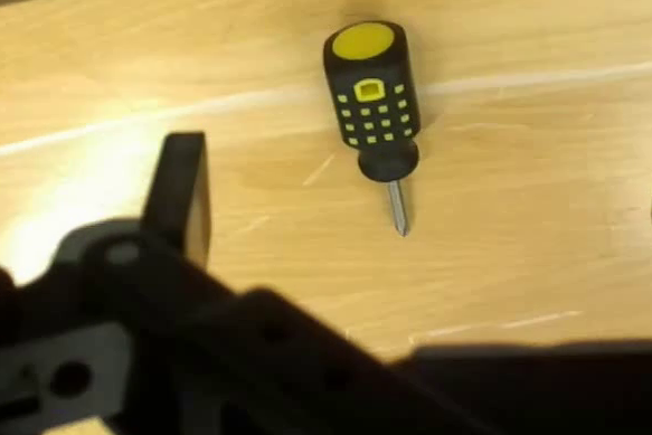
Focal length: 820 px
Query: Give me the width of the screwdriver at (366, 49), please. Use centimeters.
Result: 3.3cm.
Query: Tell me the distance from the camera to the screwdriver at (366, 49). Use centimeters.
Result: 33.0cm.
